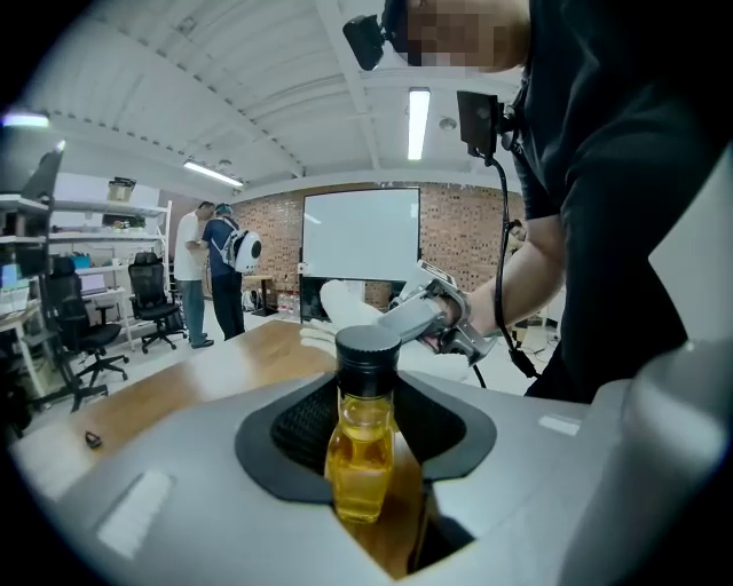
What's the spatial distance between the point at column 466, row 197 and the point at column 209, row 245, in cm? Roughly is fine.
~374 cm
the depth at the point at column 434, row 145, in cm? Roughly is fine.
~219 cm
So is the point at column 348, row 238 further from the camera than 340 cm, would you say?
No
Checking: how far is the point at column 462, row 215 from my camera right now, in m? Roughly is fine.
~2.64 m
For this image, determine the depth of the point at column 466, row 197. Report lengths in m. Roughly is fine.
~2.58 m
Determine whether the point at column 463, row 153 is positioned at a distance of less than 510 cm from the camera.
Yes
